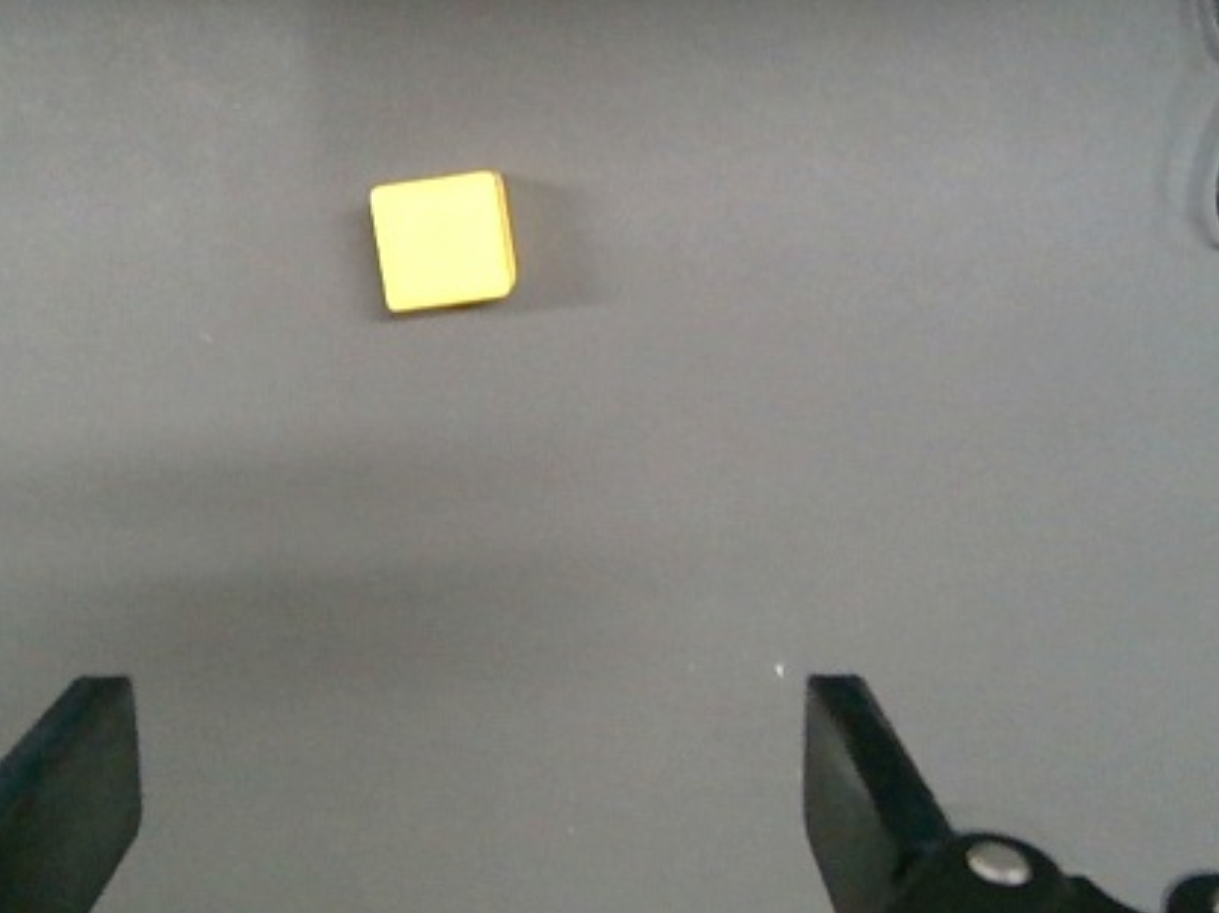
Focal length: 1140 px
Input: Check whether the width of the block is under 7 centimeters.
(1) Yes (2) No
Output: (1)
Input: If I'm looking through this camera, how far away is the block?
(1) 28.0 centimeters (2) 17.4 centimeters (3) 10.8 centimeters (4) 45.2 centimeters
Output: (4)
